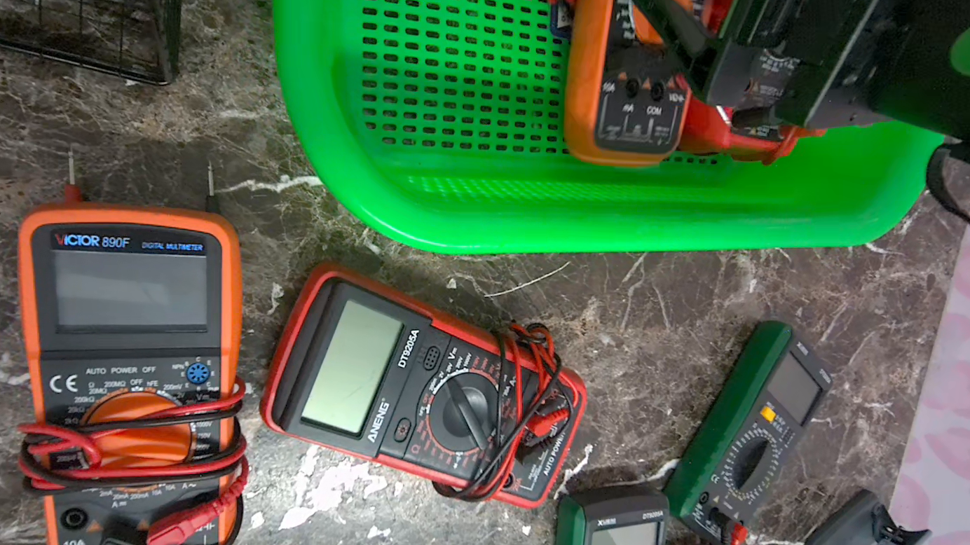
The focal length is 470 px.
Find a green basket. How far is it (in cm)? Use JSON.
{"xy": [418, 52], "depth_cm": 24.7}
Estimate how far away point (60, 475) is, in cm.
18.9
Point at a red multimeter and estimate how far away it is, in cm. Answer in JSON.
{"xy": [395, 384], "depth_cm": 25.1}
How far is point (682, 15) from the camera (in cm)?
19.4
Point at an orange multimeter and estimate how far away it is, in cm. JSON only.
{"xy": [134, 463], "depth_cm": 20.0}
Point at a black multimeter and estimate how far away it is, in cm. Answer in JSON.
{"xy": [610, 522], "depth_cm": 33.1}
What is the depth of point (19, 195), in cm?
20.9
